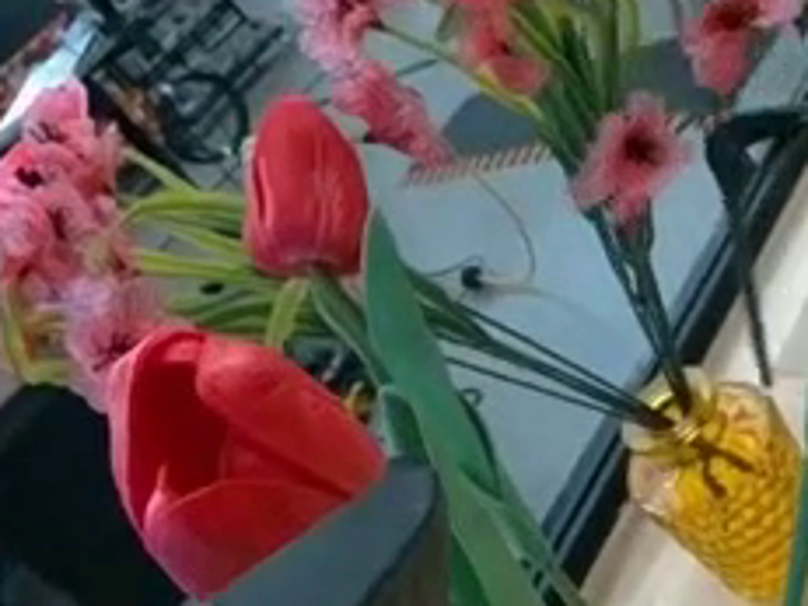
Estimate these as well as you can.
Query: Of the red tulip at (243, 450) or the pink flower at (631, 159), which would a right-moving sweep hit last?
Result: The pink flower.
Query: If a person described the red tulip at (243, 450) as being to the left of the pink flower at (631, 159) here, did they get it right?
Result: Yes.
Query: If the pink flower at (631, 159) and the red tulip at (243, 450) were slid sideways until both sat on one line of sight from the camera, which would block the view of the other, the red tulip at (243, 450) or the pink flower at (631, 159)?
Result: The red tulip.
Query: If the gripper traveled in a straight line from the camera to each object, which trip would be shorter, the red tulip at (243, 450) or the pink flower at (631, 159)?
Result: The red tulip.
